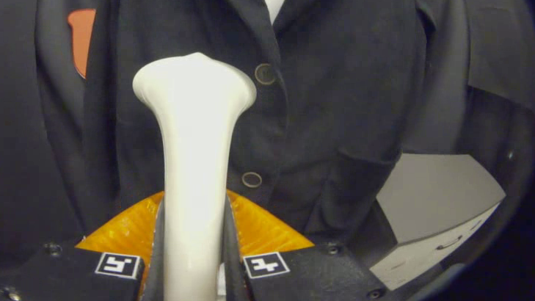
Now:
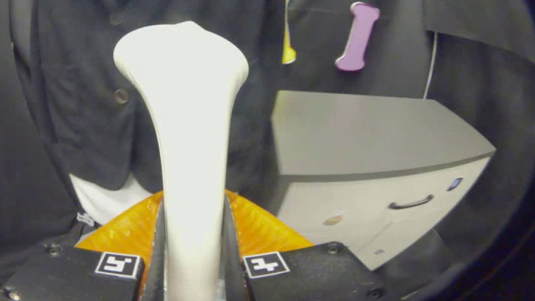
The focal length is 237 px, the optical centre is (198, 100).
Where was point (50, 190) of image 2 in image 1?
[58, 213]
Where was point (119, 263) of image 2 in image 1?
on the gripper
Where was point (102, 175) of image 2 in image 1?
hidden
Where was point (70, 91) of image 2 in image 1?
hidden
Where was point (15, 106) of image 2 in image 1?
[30, 123]
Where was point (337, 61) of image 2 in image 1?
hidden
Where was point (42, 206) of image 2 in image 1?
[47, 229]
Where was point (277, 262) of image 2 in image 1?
on the gripper
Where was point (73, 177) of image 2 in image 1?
hidden
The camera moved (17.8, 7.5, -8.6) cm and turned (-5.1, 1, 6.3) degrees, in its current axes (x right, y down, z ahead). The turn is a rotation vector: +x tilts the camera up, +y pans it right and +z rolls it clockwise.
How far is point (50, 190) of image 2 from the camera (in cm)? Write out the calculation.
Same point in image 1: (58, 213)
Lens distortion: too large to triangulate
Depth by eye ≈ 105.2 cm
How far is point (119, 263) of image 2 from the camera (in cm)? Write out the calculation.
Same point in image 1: it moves with the camera, so can't triangulate
Depth by eye ≈ 5.8 cm
